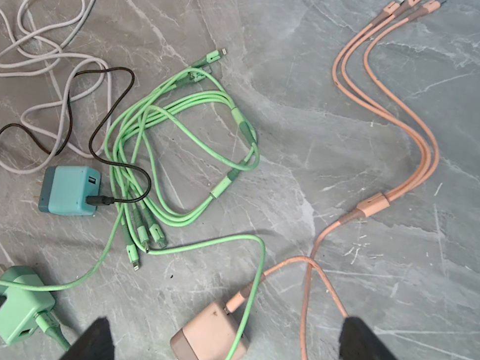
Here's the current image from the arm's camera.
1. If this photo were placed immediately to the left of another photo, would the teal cube charger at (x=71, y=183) be closer to the join than to this photo's outer edge?
A: yes
B: no
B
2. Facing the lens head-on, would the teal cube charger be off to your right or left?
A: right
B: left
A
